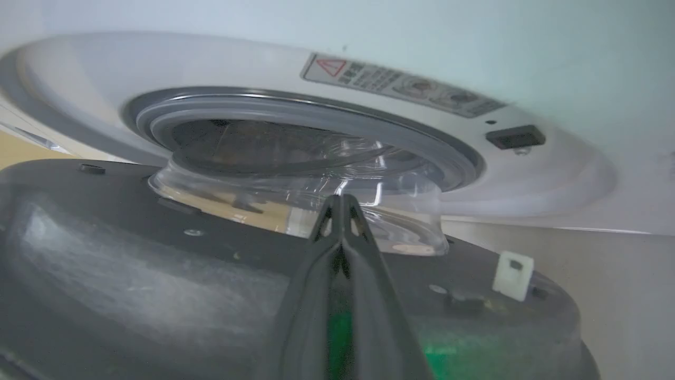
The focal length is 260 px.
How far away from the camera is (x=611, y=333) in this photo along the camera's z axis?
394 mm

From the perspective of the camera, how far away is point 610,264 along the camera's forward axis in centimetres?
41.4

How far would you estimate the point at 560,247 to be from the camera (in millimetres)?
473

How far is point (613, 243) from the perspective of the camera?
1.365 ft

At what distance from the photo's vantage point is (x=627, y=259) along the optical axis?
398mm

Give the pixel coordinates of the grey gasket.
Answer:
(316, 113)

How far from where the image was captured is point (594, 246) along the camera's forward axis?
436 mm

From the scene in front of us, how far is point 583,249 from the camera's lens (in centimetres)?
44.7

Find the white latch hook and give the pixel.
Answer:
[513,268]

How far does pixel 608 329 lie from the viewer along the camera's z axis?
0.399 metres

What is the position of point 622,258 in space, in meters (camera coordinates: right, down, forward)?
(0.469, 0.117, 0.404)
